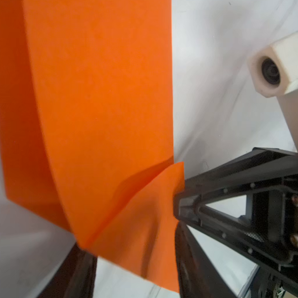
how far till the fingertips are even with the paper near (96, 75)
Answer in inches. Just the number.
0.9
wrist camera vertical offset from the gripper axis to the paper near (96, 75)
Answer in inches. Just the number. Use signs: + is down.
-2.7
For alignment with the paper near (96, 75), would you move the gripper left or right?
left
